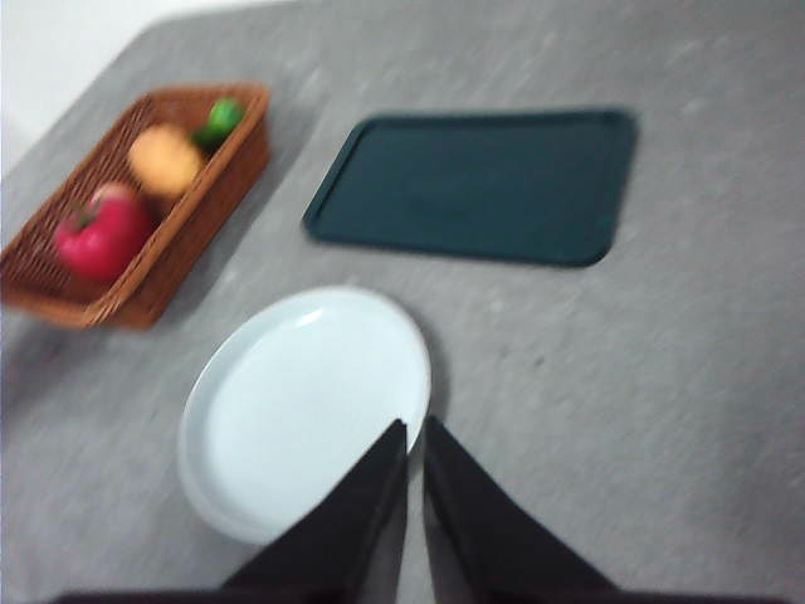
* **the woven brown basket located at [189, 213] L/R:** left
* **left or right the white plate located at [302, 404]:** left
* **the flat black tray located at [478, 186] L/R:** right
